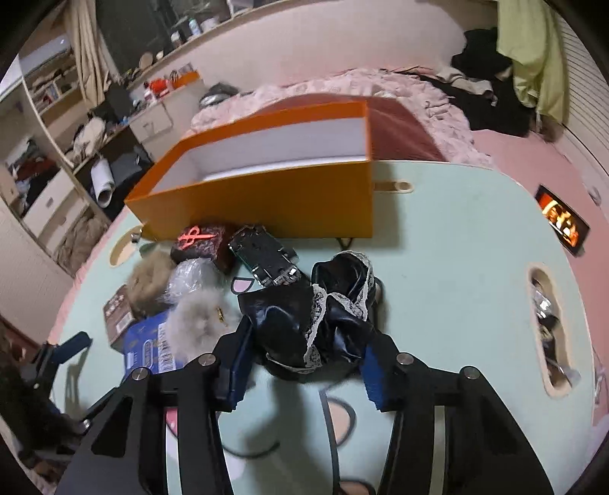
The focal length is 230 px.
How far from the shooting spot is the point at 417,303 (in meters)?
0.131

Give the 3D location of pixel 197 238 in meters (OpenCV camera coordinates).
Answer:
(-0.084, -0.013, 0.174)

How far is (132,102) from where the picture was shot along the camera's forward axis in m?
1.199

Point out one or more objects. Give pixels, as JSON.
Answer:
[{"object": "black lace-trimmed garment", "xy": [316, 323]}]

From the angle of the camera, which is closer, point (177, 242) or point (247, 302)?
point (247, 302)

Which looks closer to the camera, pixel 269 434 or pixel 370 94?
pixel 269 434

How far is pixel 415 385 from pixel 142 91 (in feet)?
7.013

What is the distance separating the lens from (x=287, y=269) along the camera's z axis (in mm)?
138

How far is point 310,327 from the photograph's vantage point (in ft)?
0.330

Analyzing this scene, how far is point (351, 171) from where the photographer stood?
0.127m

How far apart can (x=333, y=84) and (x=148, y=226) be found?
49.5 cm

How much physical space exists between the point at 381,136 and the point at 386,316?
0.665ft

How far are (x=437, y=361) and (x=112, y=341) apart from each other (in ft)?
0.773

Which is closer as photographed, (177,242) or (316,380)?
(316,380)

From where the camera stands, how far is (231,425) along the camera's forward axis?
0.106 metres

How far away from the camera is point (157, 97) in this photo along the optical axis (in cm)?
92.6

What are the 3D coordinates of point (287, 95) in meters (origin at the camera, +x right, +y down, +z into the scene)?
(-0.041, -0.400, 0.489)

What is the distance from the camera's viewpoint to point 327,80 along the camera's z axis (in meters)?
0.458
